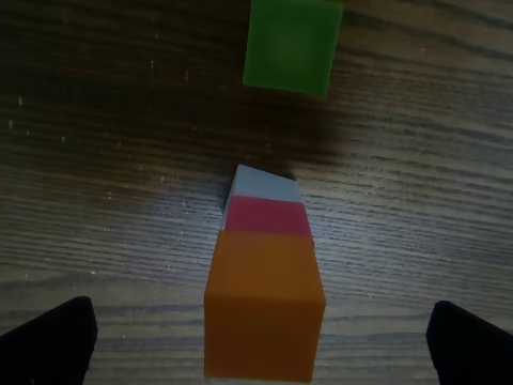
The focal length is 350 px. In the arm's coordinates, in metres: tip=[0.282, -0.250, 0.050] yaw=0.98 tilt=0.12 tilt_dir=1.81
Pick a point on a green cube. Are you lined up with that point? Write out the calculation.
Green cube: at (293, 45)
Spot straight below the gripper: (258, 321)
Gap right in the image ≈ 0.011 m
Gap up in the image ≈ 0.071 m
Image right, in the arm's axes = (cos(yaw), sin(yaw)) = (cos(0.98), sin(0.98)) = (0.557, 0.830)
Image up, in the arm's axes = (-sin(yaw), cos(yaw)) = (-0.830, 0.557)
Move = gap right · image right + gap up · image up = 0.011 · (0.557, 0.830) + 0.071 · (-0.830, 0.557) = (-0.053, 0.049) m
Goal = tip + move = (0.282, -0.250) + (-0.053, 0.049) = (0.229, -0.201) m
Distance to move = √((-0.053)² + 0.049²) = 0.072 m
Lined up (within 0.02 m)? 0.072 ≥ 0.02, so no
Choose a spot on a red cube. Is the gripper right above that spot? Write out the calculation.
Red cube: at (267, 217)
Spot straight below the gripper: (258, 321)
Gap right in the image ≈ 0.003 m
Gap up in the image ≈ 0.022 m
Image right, in the arm's axes = (cos(yaw), sin(yaw)) = (cos(0.98), sin(0.98)) = (0.557, 0.830)
Image up, in the arm's axes = (-sin(yaw), cos(yaw)) = (-0.830, 0.557)
Move = gap right · image right + gap up · image up = 0.003 · (0.557, 0.830) + 0.022 · (-0.830, 0.557) = (-0.017, 0.015) m
Goal = tip + move = (0.282, -0.250) + (-0.017, 0.015) = (0.265, -0.235) m
Distance to move = √((-0.017)² + 0.015²) = 0.023 m
Lined up (within 0.02 m)? 0.023 ≥ 0.02, so no
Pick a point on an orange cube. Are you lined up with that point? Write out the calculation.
Orange cube: at (265, 310)
Spot straight below the gripper: (258, 321)
Gap right in the image ≈ 0.001 m
Gap up in the image ≈ 0.018 m
Image right, in the arm's axes = (cos(yaw), sin(yaw)) = (cos(0.98), sin(0.98)) = (0.557, 0.830)
Image up, in the arm's axes = (-sin(yaw), cos(yaw)) = (-0.830, 0.557)
Move = gap right · image right + gap up · image up = 0.001 · (0.557, 0.830) + 0.018 · (-0.830, 0.557) = (-0.014, 0.011) m
Goal = tip + move = (0.282, -0.250) + (-0.014, 0.011) = (0.268, -0.239) m
Distance to move = √((-0.014)² + 0.011²) = 0.018 m
Lined up (within 0.02 m)? 0.018 < 0.02, so yes
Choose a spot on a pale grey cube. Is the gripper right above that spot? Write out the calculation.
Pale grey cube: at (265, 184)
Spot straight below the gripper: (258, 321)
Gap right in the image ≈ 0.003 m
Gap up in the image ≈ 0.024 m
Image right, in the arm's axes = (cos(yaw), sin(yaw)) = (cos(0.98), sin(0.98)) = (0.557, 0.830)
Image up, in the arm's axes = (-sin(yaw), cos(yaw)) = (-0.830, 0.557)
Move = gap right · image right + gap up · image up = 0.003 · (0.557, 0.830) + 0.024 · (-0.830, 0.557) = (-0.018, 0.016) m
Goal = tip + move = (0.282, -0.250) + (-0.018, 0.016) = (0.264, -0.234) m
Distance to move = √((-0.018)² + 0.016²) = 0.024 m
Lined up (within 0.02 m)? 0.024 ≥ 0.02, so no
